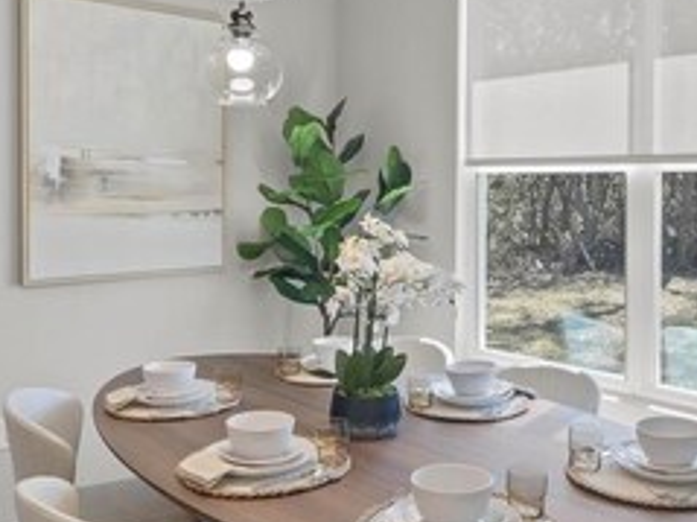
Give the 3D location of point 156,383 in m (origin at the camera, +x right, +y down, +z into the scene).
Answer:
(-0.49, 0.31, 2.28)

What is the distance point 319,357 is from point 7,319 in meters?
1.46

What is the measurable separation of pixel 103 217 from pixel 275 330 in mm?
1040

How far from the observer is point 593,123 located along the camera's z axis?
3.09 meters

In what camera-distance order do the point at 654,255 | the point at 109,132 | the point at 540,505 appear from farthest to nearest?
the point at 109,132, the point at 654,255, the point at 540,505

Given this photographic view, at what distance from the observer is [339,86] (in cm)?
428

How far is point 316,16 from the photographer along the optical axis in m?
4.19

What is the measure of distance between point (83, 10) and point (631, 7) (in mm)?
2172

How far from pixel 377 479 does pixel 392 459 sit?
4.9 inches

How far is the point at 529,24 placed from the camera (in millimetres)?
3305

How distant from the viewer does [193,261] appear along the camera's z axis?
381 cm

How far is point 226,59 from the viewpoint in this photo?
2259 millimetres

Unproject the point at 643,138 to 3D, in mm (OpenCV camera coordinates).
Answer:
(1086, -452, 2892)

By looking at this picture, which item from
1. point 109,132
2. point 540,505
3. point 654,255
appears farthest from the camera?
point 109,132

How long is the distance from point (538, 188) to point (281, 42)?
5.00ft

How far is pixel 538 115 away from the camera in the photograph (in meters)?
3.31

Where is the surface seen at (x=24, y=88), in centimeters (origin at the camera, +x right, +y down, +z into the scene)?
(-122, -68, 331)

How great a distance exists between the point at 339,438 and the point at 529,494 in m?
0.57

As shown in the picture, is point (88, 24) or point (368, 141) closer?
point (88, 24)

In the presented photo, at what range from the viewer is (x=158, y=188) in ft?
12.1

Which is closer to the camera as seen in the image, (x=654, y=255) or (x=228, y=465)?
(x=228, y=465)

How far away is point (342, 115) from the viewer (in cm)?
425

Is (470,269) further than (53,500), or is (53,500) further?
(470,269)
